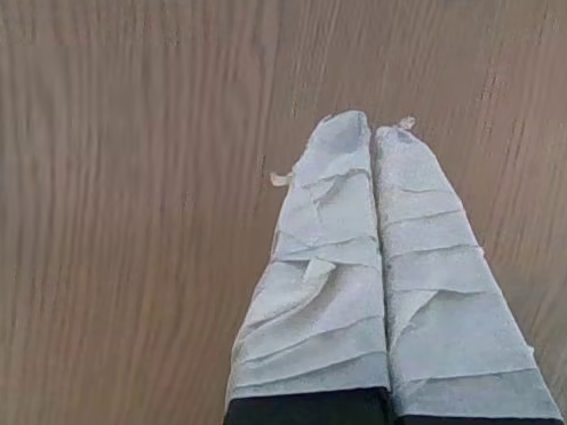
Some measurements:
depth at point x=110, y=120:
14in
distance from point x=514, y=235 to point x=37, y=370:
12in
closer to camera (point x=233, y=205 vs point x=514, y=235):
point x=233, y=205
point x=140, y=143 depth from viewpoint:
14in
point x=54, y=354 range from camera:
16in
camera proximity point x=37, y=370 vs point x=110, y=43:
point x=110, y=43
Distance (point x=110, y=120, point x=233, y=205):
3in
